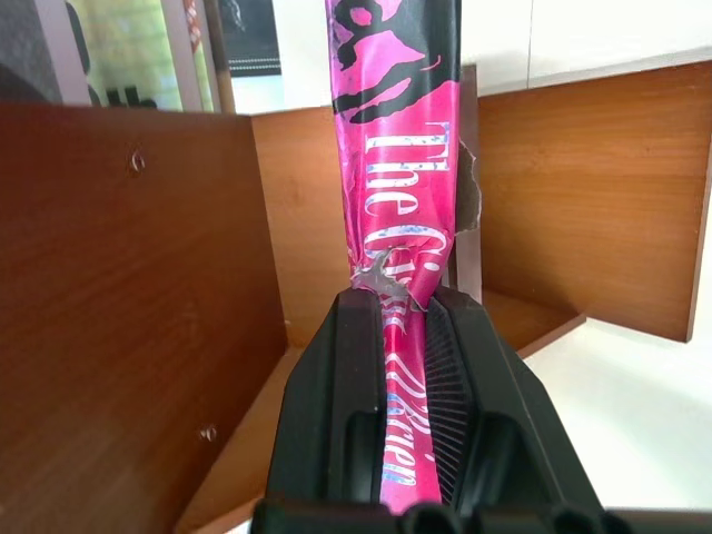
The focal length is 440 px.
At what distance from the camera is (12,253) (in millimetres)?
130

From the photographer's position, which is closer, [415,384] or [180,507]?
[415,384]

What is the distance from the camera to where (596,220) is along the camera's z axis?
0.960 ft

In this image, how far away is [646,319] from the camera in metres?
0.28

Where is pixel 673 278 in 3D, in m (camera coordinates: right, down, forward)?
(0.193, 0.006, 0.262)

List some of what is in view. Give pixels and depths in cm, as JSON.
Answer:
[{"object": "pink book", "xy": [398, 211], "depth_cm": 9.3}]

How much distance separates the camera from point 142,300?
0.19m

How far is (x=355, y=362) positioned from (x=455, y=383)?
1.6 cm

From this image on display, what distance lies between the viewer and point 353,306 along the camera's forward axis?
0.283 ft

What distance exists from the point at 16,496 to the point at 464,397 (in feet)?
0.45

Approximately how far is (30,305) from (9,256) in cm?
1.6

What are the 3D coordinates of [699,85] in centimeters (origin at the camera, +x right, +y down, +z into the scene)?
(17.5, -9.4, 22.1)

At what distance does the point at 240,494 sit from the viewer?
0.22 m

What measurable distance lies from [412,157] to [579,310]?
286 millimetres

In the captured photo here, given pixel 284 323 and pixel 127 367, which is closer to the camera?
pixel 127 367

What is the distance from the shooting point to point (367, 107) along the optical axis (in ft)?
0.29

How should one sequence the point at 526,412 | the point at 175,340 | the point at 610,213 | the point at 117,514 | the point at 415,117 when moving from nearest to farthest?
the point at 526,412
the point at 415,117
the point at 117,514
the point at 175,340
the point at 610,213

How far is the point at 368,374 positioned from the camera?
0.07 meters
